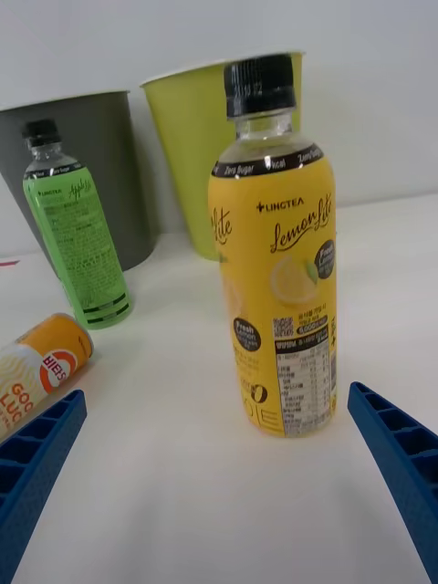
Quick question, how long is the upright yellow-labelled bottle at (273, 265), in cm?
20.6 cm or so.

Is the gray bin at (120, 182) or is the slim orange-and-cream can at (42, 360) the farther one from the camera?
I think the gray bin.

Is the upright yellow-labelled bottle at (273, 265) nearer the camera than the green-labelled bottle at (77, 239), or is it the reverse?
It's the upright yellow-labelled bottle.

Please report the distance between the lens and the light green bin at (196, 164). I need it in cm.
The light green bin at (196, 164) sits about 43.3 cm away.

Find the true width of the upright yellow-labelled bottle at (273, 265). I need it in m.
About 0.059 m, judging by the image.

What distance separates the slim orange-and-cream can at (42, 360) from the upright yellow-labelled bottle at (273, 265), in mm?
It comes to 211 mm.

